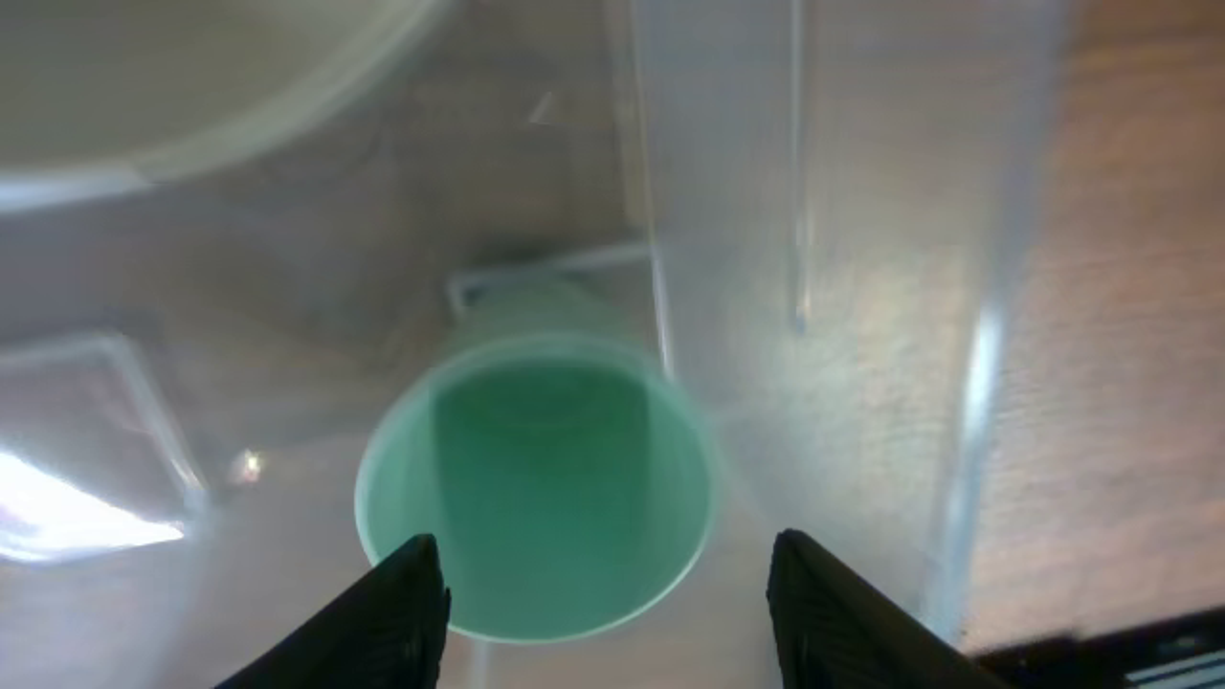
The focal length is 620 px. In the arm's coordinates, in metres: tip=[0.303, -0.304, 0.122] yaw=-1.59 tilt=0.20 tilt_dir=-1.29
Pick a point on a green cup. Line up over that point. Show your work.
Green cup: pixel (542, 374)
Where the gripper would land: (541, 301)
Error right in the image ≈ -0.002 m
Error up in the image ≈ -0.023 m
Image right, in the arm's axes = (cos(yaw), sin(yaw)) = (cos(-1.59), sin(-1.59)) = (-0.019, -1.000)
Image up, in the arm's axes = (-sin(yaw), cos(yaw)) = (1.000, -0.019)
Move = error right × image right + error up × image up = -0.002 × (-0.019, -1.000) + (-0.023) × (1.000, -0.019) = (-0.023, 0.002) m
Target = tip + move = (0.303, -0.304) + (-0.023, 0.002) = (0.280, -0.302) m
Distance to move = √((-0.023)² + 0.002²) = 0.023 m
Lined up before moving (within 0.02 m)? 0.023 ≥ 0.02, so no
